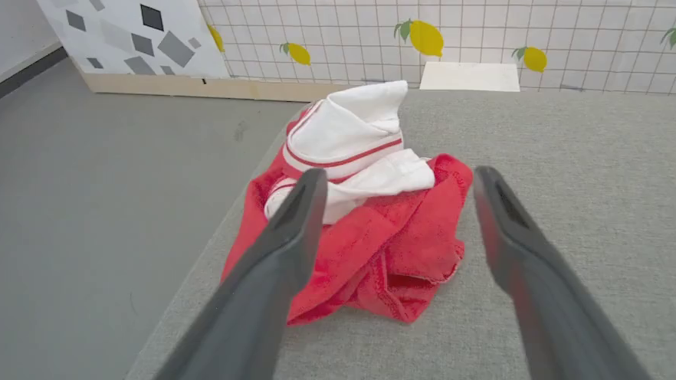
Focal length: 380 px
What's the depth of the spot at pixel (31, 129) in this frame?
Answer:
132.9 centimeters
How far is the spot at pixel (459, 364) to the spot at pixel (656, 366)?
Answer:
10.3 centimeters
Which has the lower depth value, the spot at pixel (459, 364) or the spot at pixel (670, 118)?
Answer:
the spot at pixel (459, 364)
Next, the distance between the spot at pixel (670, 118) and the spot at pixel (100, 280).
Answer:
98.0 centimeters
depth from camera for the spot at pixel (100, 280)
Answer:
82.6 centimeters
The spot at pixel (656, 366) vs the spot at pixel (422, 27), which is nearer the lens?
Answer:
the spot at pixel (656, 366)
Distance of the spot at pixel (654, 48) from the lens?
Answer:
70.0 centimeters
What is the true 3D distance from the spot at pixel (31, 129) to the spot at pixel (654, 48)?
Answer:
183.1 centimeters
